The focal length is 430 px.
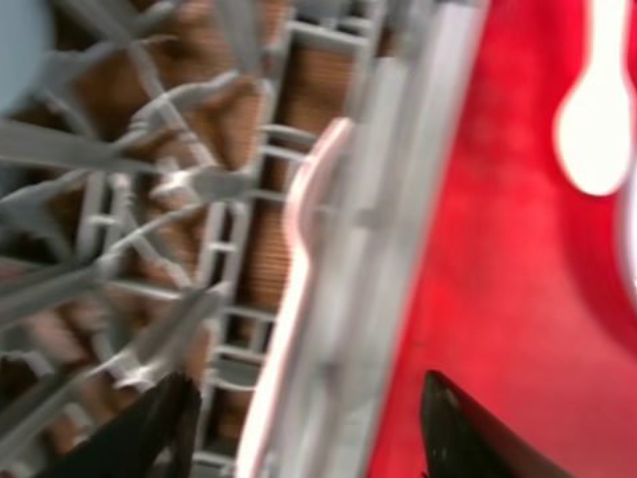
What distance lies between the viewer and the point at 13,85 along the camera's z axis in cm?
13.9

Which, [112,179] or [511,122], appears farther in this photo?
[511,122]

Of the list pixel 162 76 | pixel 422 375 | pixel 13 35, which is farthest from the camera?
pixel 422 375

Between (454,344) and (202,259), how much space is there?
12.9 cm

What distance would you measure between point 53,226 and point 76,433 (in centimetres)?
10.2

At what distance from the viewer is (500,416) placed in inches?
8.68

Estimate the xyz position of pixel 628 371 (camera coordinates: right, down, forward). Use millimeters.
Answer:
(160, 68, 223)

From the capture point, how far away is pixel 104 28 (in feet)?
0.54

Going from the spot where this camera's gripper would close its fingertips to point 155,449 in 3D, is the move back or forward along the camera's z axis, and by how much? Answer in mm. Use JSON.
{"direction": "back", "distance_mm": 23}

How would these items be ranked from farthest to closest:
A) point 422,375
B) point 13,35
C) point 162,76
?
point 422,375
point 162,76
point 13,35

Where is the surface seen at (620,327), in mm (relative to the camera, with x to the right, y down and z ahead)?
(153, 45, 220)

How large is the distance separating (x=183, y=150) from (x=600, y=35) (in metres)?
0.19

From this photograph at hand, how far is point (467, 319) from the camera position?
21.3 centimetres

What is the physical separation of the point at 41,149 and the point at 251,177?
0.08 metres

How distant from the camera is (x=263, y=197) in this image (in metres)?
0.19

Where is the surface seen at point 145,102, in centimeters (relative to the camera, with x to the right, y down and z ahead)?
(-7.7, -6.0, 18.9)

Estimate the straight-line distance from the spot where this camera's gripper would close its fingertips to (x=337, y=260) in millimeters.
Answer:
56

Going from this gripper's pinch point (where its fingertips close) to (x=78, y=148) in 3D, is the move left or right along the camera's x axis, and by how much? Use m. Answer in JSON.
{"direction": "left", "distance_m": 0.080}

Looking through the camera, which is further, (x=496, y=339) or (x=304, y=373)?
(x=496, y=339)

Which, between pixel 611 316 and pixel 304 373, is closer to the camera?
pixel 304 373

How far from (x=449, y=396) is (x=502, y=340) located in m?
0.15

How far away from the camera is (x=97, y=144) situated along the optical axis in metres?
0.16

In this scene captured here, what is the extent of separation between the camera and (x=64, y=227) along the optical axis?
188 mm

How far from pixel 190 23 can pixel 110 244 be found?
10.3 centimetres

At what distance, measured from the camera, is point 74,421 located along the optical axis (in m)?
0.20

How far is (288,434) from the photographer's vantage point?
0.16 m

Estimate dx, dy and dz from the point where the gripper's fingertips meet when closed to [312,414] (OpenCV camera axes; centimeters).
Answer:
(0.1, 2.6, 5.2)
